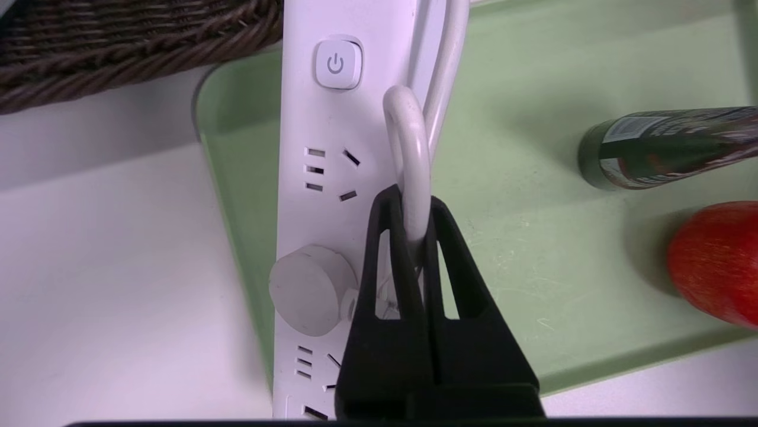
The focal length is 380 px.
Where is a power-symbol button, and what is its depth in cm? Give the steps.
Pixel: (338, 64)
Edges: (336, 88), (340, 39)
Apparent span = √((340 - 336)² + (88 - 39)²) = 49 px
Actual span ≈ 1.9 cm
Distance from the camera = focal length · actual span / apparent span = 380 · 1.9 / 49 = 14.7 cm
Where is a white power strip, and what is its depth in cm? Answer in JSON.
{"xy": [393, 46], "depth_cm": 15.0}
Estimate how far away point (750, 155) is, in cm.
15.0
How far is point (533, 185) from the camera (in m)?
0.265
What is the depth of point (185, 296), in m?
0.260
